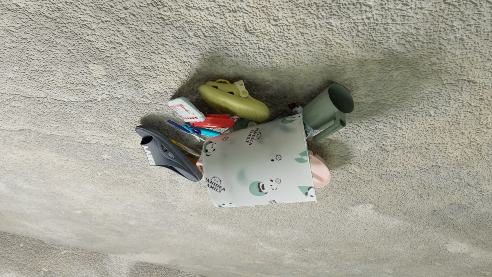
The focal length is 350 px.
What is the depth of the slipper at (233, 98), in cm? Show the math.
Opposite edges: (198, 90), (267, 107)
True size parallel to the image plane ≈ 18.1 cm
Size in pixels = √((267 - 198)² + (107 - 90)²) = 71 px
Distance = focal length × true size / size in pixels = 350 × 18.1 / 71 = 89.2 cm
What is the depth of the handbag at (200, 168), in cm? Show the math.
Opposite edges: (200, 153), (255, 207)
True size parallel to the image plane ≈ 25.1 cm
Size in pixels = √((255 - 200)² + (207 - 153)²) = 77 px
Distance = focal length × true size / size in pixels = 350 × 25.1 / 77 = 114.1 cm
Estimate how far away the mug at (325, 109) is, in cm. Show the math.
Opposite edges: (308, 126), (349, 92)
True size parallel to the image plane ≈ 13.1 cm
Size in pixels = √((349 - 308)² + (126 - 92)²) = 53 px
Distance = focal length × true size / size in pixels = 350 × 13.1 / 53 = 86.5 cm
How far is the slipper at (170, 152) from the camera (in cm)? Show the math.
Opposite edges: (136, 127), (198, 181)
True size parallel to the image plane ≈ 25.9 cm
Size in pixels = √((198 - 136)² + (181 - 127)²) = 82 px
Distance = focal length × true size / size in pixels = 350 × 25.9 / 82 = 110.5 cm
